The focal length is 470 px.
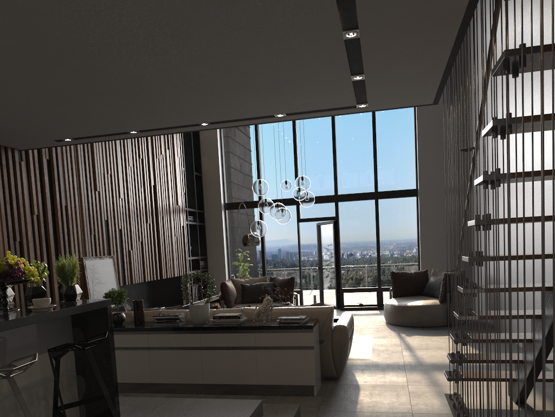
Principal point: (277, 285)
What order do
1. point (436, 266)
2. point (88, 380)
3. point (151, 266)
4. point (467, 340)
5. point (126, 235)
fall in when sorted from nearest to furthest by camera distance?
point (88, 380) < point (467, 340) < point (126, 235) < point (151, 266) < point (436, 266)

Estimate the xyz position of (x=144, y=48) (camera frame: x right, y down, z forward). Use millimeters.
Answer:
(-775, -1383, 2764)

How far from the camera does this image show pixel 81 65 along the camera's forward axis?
9.76 feet

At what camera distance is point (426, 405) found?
418 centimetres

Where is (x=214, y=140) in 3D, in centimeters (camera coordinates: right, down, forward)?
(-140, -324, 1063)

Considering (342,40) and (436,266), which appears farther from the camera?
(436,266)

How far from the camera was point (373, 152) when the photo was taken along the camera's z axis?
33.4 feet

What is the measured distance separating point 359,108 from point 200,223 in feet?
22.3

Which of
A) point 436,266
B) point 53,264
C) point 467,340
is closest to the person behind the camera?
point 467,340

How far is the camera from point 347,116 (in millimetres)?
10220

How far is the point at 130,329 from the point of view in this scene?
4.94 metres

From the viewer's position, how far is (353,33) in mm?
2750

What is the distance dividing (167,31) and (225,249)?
836cm

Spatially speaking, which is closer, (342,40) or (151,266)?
(342,40)

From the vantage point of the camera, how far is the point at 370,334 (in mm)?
7547

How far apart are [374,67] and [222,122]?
1.72 m

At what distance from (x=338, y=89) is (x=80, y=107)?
205 cm

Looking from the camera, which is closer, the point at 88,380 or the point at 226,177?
the point at 88,380

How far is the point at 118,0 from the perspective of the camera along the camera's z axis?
2235 mm

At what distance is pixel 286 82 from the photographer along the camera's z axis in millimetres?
3473

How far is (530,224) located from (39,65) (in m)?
5.23

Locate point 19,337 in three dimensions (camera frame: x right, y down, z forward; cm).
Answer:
(-158, 32, 291)

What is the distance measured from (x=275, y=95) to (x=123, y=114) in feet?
4.39
